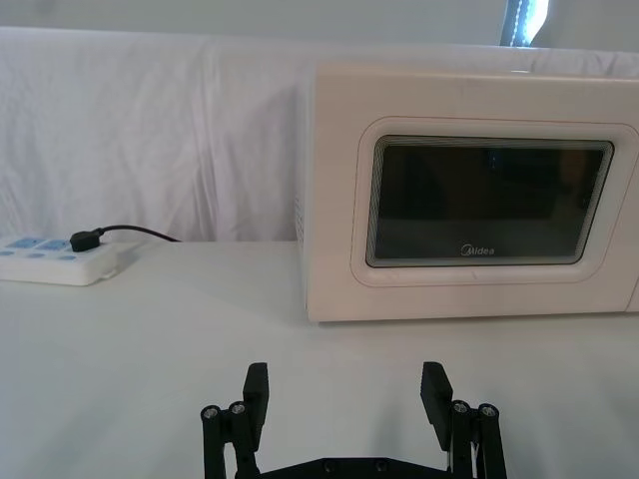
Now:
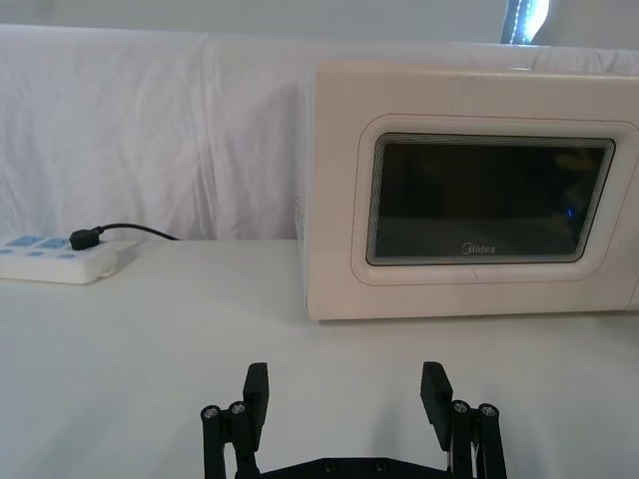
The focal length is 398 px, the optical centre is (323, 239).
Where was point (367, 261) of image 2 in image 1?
[367, 263]
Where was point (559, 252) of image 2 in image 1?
[559, 254]
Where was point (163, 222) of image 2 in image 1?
[163, 223]
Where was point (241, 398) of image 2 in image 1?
[241, 398]
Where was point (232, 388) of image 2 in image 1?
[232, 388]
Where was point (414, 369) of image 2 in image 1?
[414, 370]
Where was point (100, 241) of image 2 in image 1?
[100, 243]
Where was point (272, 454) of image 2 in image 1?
[272, 454]
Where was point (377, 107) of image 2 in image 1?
[377, 109]
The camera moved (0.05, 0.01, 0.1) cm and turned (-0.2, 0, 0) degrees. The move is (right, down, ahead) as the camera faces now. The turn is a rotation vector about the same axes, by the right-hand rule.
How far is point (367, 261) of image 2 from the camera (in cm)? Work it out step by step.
Match in image 1: (367, 263)
Lens distortion: small
With the camera's turn undone = (367, 263) rotated by (0.2, 0, 0) degrees = (367, 262)
Shift in y = 262 - 261 = 1 px, too small to triangulate
Estimated depth: about 37.4 cm
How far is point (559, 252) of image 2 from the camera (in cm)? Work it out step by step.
Match in image 1: (559, 254)
Lens distortion: small
With the camera's turn undone = (559, 254) rotated by (0.2, 0, 0) degrees = (559, 253)
Shift in y = 253 - 252 = 1 px, too small to triangulate
Estimated depth: about 39.8 cm
